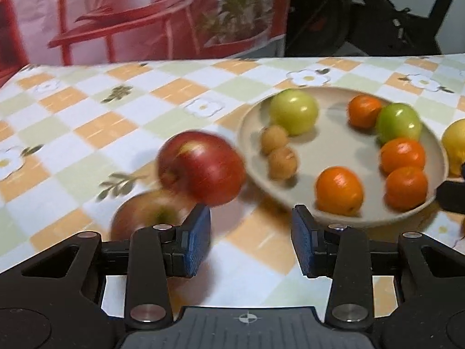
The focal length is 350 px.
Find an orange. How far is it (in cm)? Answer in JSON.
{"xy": [338, 188], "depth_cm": 24.4}
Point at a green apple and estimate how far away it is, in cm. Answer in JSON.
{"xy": [295, 109], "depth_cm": 32.7}
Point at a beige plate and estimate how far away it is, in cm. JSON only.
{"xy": [333, 142], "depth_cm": 33.9}
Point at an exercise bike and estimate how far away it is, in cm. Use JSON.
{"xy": [325, 19], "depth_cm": 138.0}
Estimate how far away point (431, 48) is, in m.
1.15
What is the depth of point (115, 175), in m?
0.30
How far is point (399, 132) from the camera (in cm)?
30.6
